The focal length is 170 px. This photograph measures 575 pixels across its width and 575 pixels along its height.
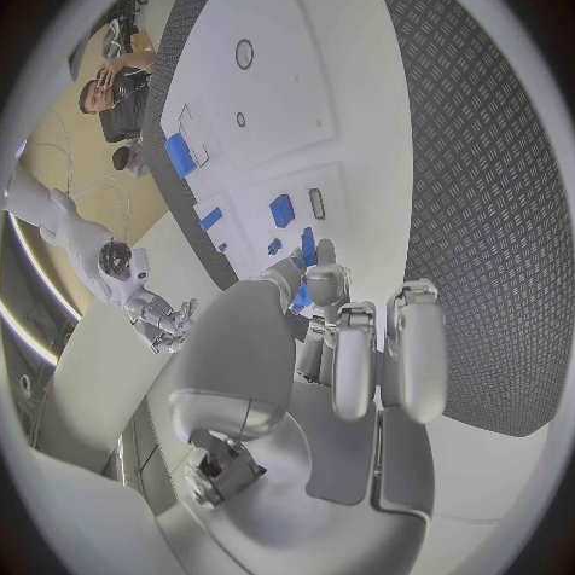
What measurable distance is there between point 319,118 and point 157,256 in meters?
1.607

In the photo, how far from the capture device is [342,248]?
0.497 ft

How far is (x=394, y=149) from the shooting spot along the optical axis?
0.076m

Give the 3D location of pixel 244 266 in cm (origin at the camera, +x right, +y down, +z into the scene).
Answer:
(-9.0, -3.5, 33.4)

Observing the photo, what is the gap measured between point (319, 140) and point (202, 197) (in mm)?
263

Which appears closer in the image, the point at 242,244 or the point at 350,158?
the point at 350,158

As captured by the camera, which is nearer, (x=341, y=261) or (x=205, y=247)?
(x=341, y=261)

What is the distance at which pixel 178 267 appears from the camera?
52.09 inches

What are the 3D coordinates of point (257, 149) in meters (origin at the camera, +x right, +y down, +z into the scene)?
(-0.028, -0.105, 0.133)

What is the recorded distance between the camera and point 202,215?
0.970 feet

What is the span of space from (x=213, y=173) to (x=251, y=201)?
3.38 inches

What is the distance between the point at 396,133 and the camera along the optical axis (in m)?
0.069

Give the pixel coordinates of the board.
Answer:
[288,81]

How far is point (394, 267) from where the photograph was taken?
0.127m

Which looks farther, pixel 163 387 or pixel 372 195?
pixel 163 387

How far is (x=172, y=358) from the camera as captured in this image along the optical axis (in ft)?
3.831

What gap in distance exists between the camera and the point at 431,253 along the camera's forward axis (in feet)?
0.327

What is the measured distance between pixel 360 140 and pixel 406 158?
32 millimetres
